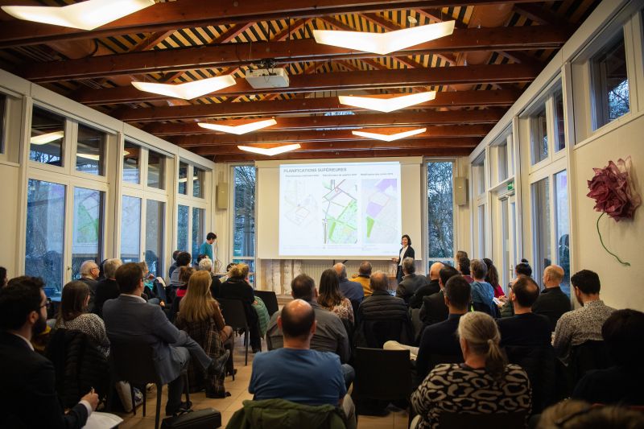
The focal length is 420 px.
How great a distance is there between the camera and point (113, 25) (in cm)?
405

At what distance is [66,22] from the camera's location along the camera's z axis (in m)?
3.45

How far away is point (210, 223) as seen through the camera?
421 inches

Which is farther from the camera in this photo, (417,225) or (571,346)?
(417,225)

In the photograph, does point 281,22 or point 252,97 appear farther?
point 252,97

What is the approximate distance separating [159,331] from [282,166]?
7.19m

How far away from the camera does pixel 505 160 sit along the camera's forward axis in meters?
7.51

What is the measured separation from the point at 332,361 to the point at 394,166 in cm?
786

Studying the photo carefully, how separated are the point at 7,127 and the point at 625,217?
6.60 meters

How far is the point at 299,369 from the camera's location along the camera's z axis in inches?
69.5

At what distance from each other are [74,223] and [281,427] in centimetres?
604

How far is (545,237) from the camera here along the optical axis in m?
5.52

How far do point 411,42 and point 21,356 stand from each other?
3.51 metres

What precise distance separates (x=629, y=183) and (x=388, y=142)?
592 cm

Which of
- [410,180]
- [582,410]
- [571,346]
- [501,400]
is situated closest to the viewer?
[582,410]

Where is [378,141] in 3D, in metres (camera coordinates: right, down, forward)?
(1.20, -1.55, 8.93)

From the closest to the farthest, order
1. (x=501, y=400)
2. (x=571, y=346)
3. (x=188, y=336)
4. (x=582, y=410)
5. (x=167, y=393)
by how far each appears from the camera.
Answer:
(x=582, y=410)
(x=501, y=400)
(x=571, y=346)
(x=188, y=336)
(x=167, y=393)

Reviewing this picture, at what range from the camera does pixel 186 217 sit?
9.70 m

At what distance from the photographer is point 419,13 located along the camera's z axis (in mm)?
5094

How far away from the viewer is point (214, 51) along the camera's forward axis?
15.6 feet

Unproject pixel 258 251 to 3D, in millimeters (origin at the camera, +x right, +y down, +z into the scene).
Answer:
(-1478, 866, 9875)

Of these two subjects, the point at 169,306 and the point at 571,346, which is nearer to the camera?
the point at 571,346

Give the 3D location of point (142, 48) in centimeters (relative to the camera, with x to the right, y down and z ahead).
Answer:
(-233, -216, 549)
